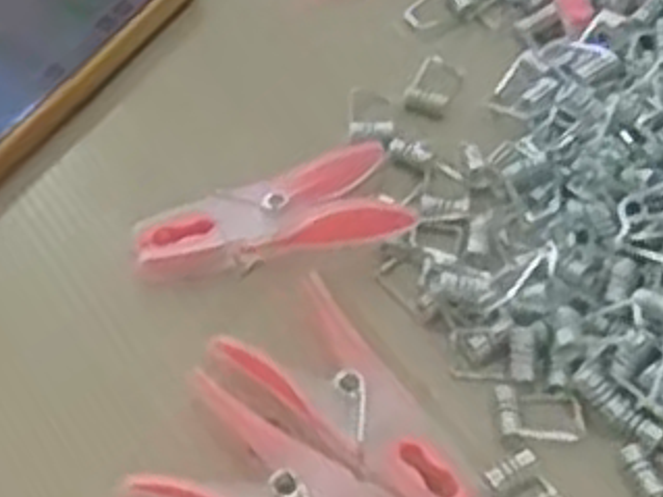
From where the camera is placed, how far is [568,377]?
34.1cm

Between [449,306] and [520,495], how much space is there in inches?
2.22

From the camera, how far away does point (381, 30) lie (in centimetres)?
43.0

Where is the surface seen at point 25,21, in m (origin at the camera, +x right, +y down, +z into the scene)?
(-0.100, -0.074, 0.407)

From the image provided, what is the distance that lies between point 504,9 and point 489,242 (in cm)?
10.0

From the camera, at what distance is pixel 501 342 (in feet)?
1.14

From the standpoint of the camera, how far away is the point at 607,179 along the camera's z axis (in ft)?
1.19

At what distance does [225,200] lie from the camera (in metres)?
0.37

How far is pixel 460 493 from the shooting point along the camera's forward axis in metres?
0.32

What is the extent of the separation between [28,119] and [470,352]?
0.503 feet

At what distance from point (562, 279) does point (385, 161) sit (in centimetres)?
6.7

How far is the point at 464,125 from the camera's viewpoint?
402mm

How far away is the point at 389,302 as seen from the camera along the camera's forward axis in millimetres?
363

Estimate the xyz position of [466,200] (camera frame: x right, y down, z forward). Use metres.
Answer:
(0.039, -0.014, 0.378)

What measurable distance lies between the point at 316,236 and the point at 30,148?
0.10m

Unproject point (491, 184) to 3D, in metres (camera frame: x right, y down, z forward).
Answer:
(0.047, -0.019, 0.380)

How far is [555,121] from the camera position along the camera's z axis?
0.38 meters
